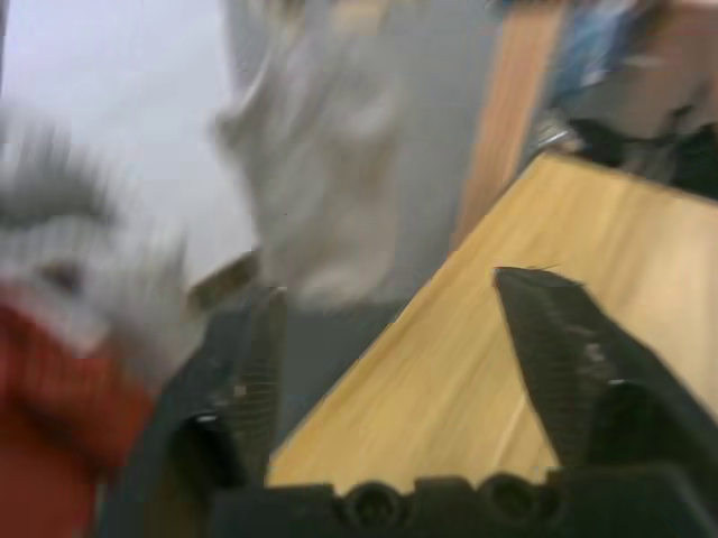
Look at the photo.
(1) What depth would a depth sensor at the camera report for the spot at pixel <541, 392>? Measure in mm. Use a full sentence.
Solution: From the lens, the spot at pixel <541, 392> is about 81 mm away.
(2) Could you estimate how far the spot at pixel <517, 203> is from the camera? Measure in mm. Use a full sentence.
Solution: Judging by eye, the spot at pixel <517, 203> is 432 mm from the camera.
(3) how far is it the spot at pixel <644, 225> to the spot at pixel <693, 344>
Measure in mm. Use a full sentence.
Solution: The estimated distance from the spot at pixel <693, 344> to the spot at pixel <644, 225> is 142 mm.
(4) What's the range from the camera to the spot at pixel <644, 225>? Measure in mm. Use a full sentence.
Solution: The range from the camera to the spot at pixel <644, 225> is 413 mm.
(5) Report the depth value at the spot at pixel <264, 432>. Measure in mm. Use a full sentence.
Solution: The estimated depth of the spot at pixel <264, 432> from the camera is 77 mm.
